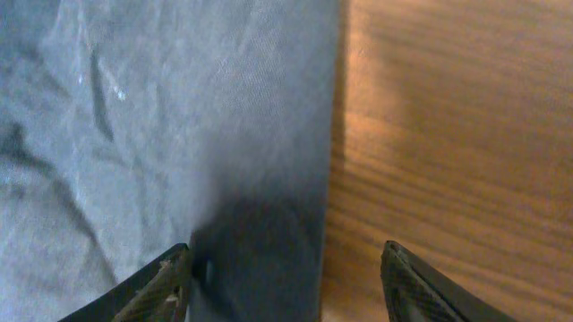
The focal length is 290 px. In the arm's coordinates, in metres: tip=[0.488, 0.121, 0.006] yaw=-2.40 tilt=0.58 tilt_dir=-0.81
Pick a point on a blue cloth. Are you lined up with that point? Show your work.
Blue cloth: pixel (166, 94)
Spot straight below the gripper: (284, 258)
Error right in the image ≈ -0.048 m
Error up in the image ≈ 0.064 m
Image right, in the arm's axes = (cos(yaw), sin(yaw)) = (cos(-2.40), sin(-2.40)) = (-0.737, -0.675)
Image up, in the arm's axes = (-sin(yaw), cos(yaw)) = (0.675, -0.737)
Move = error right * image right + error up * image up = -0.048 * (-0.737, -0.675) + 0.064 * (0.675, -0.737) = (0.079, -0.015) m
Goal = tip + move = (0.488, 0.121) + (0.079, -0.015) = (0.567, 0.106) m
Distance to move = sqrt(0.079^2 + (-0.015)^2) = 0.080 m
Lined up (within 0.02 m)? 0.080 >= 0.02, so no
